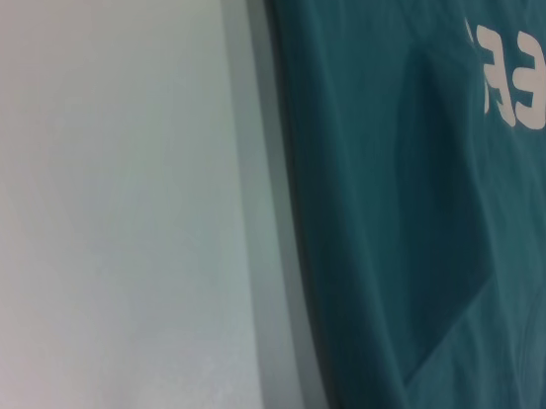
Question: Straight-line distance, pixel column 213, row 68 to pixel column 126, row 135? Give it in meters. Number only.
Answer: 0.040

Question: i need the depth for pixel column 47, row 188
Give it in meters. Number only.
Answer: 0.137

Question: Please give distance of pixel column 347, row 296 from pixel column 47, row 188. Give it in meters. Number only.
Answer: 0.100

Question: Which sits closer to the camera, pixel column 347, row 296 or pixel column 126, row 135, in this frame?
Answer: pixel column 126, row 135

